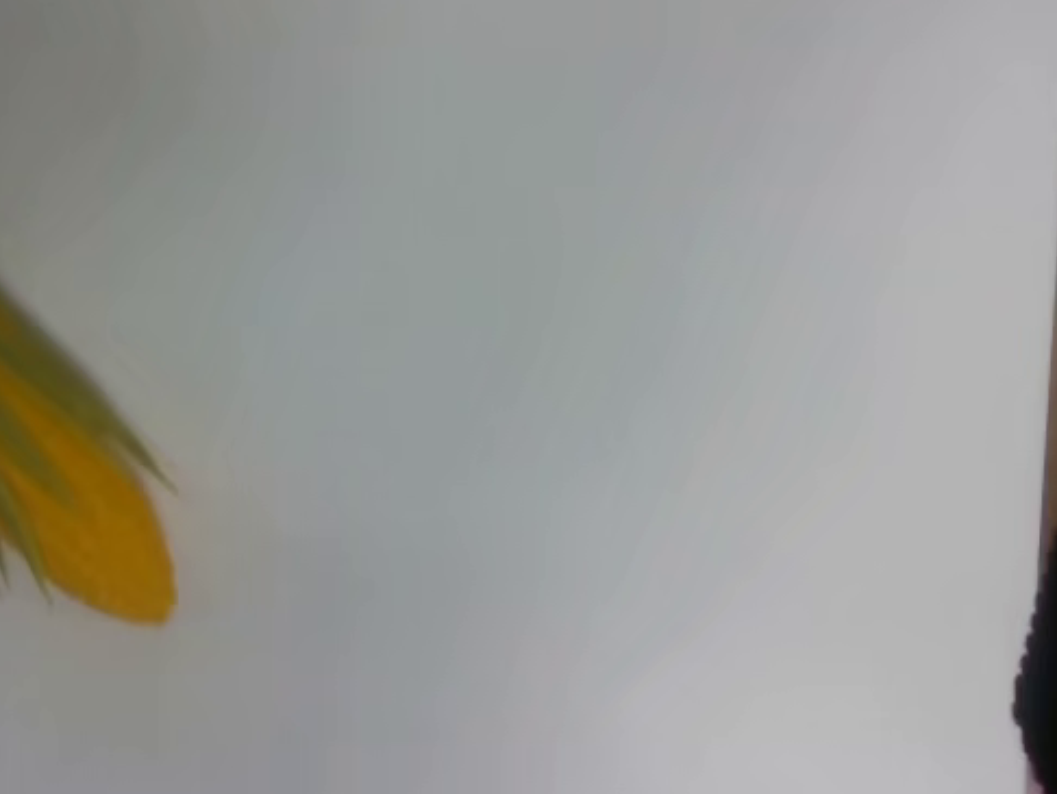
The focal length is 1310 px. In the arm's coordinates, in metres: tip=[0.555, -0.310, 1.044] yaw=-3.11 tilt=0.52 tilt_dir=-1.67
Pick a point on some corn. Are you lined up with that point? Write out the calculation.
Corn: pixel (3, 420)
Where the gripper would land: (398, 512)
Offset right in the image ≈ -0.119 m
Offset up in the image ≈ 0.030 m
Image right, in the arm's axes = (cos(yaw), sin(yaw)) = (cos(-3.11), sin(-3.11)) = (-1.000, -0.032)
Image up, in the arm's axes = (-sin(yaw), cos(yaw)) = (0.032, -1.000)
Move = offset right · image right + offset up · image up = -0.119 · (-1.000, -0.032) + 0.030 · (0.032, -1.000) = (0.120, -0.026) m
New position = tip + move = (0.555, -0.310) + (0.120, -0.026) = (0.675, -0.336) m
Length of the move = √(0.120² + (-0.026)²) = 0.123 m
Lined up (within 0.02 m)? 0.123 ≥ 0.02, so no
